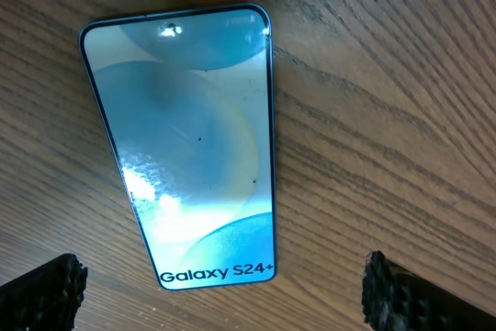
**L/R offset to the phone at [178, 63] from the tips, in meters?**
left 0.019 m

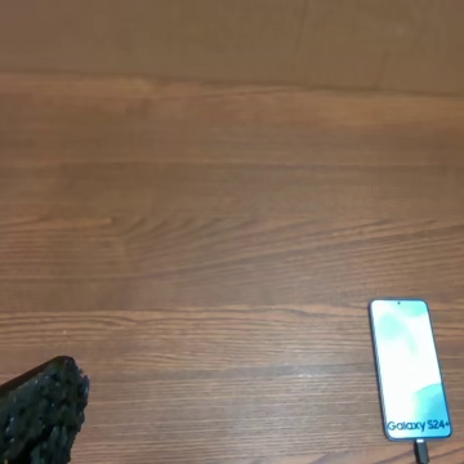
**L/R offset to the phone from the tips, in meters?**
right 0.142 m

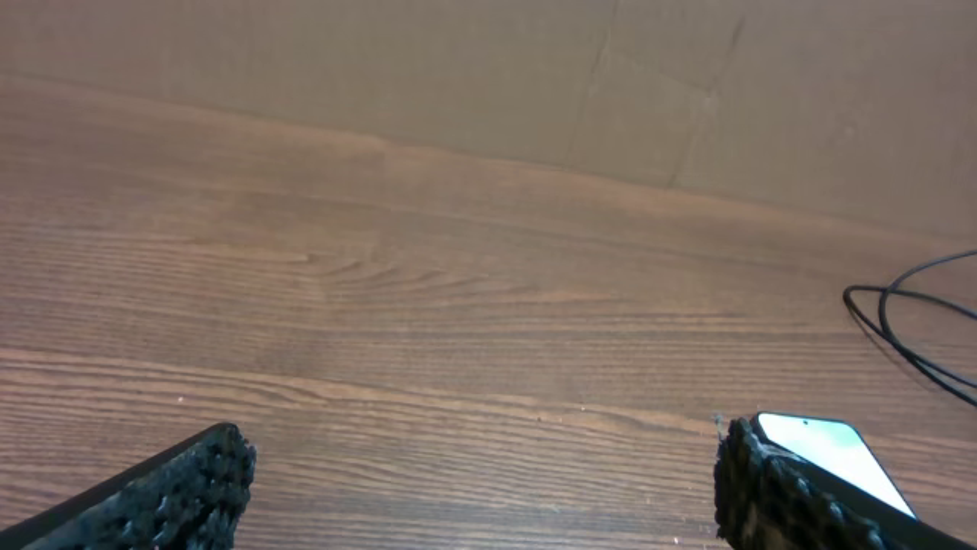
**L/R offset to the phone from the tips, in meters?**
right 0.221 m

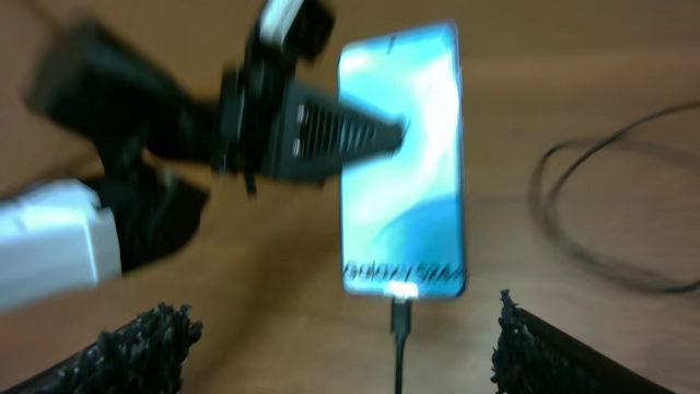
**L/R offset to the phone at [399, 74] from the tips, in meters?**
right 0.031 m

